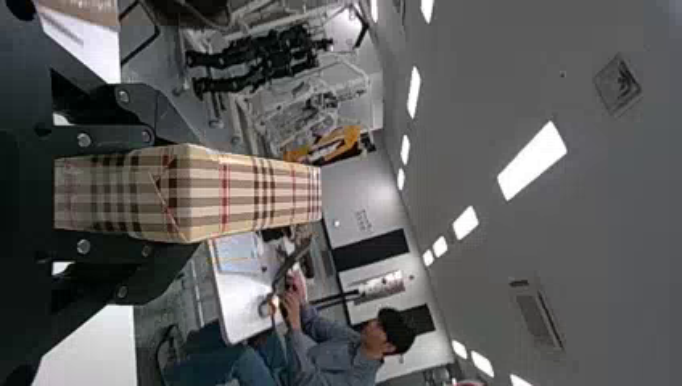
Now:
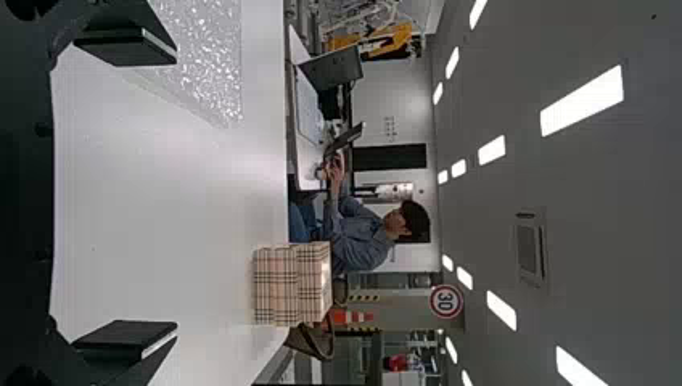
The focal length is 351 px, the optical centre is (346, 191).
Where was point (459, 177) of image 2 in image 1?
[443, 256]
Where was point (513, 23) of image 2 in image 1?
[446, 105]
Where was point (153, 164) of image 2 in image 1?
out of view
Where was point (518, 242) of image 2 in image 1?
[523, 313]
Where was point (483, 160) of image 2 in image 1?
[460, 233]
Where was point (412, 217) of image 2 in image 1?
[393, 329]
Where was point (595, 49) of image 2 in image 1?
[524, 111]
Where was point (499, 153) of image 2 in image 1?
[473, 224]
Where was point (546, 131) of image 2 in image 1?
[508, 194]
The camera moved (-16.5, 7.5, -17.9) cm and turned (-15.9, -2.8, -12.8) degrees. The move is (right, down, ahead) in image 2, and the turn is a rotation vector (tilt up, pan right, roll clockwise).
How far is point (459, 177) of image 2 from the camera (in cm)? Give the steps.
In image 1: (443, 256)
Lens distortion: small
With the camera's turn undone = (443, 256) rotated by (15.9, 2.8, 12.8) degrees = (453, 180)
Parallax in x = 453 - 459 = -6 px, too small to triangulate
Depth by eye ~ 773.6 cm
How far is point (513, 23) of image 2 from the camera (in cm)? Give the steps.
In image 1: (446, 105)
Lens distortion: small
With the camera's turn undone = (446, 105) rotated by (15.9, 2.8, 12.8) degrees = (507, 20)
Parallax in x = 507 - 513 = -6 px, too small to triangulate
Depth by eye ~ 434.0 cm
